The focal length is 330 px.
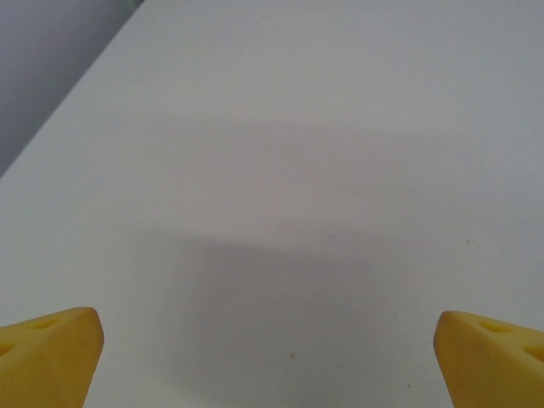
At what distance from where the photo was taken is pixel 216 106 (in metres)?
0.257

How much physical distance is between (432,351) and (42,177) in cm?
27.1

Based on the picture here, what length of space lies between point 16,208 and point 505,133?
331mm

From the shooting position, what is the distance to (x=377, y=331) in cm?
15.9

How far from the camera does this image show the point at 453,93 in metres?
0.238

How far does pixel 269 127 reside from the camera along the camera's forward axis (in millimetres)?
241

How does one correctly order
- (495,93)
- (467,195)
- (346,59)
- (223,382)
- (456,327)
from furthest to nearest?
(346,59) > (495,93) > (467,195) > (223,382) > (456,327)

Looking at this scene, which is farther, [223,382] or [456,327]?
[223,382]

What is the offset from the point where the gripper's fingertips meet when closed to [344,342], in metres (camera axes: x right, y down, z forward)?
(0.034, 0.031, 0.065)

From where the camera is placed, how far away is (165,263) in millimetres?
193

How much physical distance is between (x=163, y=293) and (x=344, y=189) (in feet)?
0.399

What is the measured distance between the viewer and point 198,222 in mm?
205

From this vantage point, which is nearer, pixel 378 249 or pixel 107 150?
pixel 378 249

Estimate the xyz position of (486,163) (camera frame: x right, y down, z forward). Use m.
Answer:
(0.134, -0.025, 0.203)

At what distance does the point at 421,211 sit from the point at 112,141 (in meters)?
0.220

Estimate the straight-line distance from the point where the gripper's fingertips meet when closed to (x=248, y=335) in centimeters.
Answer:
8.0

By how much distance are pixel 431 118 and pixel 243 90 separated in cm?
14.1

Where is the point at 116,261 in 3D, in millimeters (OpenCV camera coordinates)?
(-91, 34, 197)

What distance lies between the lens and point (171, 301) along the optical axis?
18.0cm

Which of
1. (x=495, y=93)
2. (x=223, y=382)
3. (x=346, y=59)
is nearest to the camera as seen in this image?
(x=223, y=382)

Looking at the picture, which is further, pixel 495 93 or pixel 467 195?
pixel 495 93

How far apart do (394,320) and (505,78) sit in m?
0.200

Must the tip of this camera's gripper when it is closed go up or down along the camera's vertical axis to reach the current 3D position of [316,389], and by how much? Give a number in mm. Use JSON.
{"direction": "down", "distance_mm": 49}

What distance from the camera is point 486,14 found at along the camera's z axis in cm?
28.3

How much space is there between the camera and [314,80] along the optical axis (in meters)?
0.264

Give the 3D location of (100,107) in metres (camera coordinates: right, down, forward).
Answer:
(-0.141, -0.081, 0.276)

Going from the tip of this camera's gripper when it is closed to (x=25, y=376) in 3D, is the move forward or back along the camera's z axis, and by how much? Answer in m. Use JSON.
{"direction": "back", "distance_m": 0.027}
